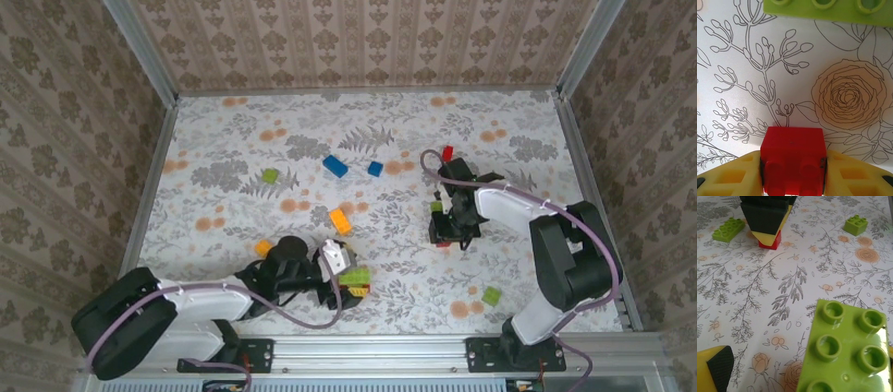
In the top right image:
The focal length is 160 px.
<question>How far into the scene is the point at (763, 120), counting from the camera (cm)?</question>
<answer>Approx. 9.5 cm</answer>
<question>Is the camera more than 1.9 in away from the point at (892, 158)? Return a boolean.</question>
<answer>True</answer>
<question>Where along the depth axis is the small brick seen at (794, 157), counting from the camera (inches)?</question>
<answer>Approx. 3.0 in</answer>
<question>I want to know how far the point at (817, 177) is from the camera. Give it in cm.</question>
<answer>Approx. 7.9 cm</answer>
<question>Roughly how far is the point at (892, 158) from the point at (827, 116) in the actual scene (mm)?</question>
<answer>Approx. 46 mm</answer>
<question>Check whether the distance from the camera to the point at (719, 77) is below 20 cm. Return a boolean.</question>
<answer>True</answer>
